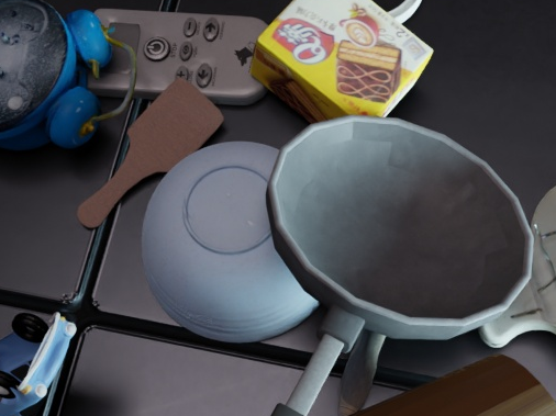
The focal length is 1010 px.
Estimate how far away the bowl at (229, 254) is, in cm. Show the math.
Edge pixels: (231, 141), (233, 343)
Real span parallel to the image plane ≈ 14.3 cm
Apparent span = sqrt((233 - 231)^2 + (343 - 141)^2) = 202 px
Distance = focal length * real span / apparent span = 1010 * 14.3 / 202 = 71.5 cm
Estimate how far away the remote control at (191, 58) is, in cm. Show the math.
Edge pixels: (87, 80), (265, 90)
Real span parallel to the image plane ≈ 14.2 cm
Apparent span = sqrt((265 - 87)^2 + (90 - 80)^2) = 178 px
Distance = focal length * real span / apparent span = 1010 * 14.2 / 178 = 80.6 cm
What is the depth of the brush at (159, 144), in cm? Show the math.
Edge pixels: (205, 96), (79, 222)
Real span parallel to the image plane ≈ 13.6 cm
Apparent span = sqrt((205 - 79)^2 + (222 - 96)^2) = 178 px
Distance = focal length * real span / apparent span = 1010 * 13.6 / 178 = 77.2 cm
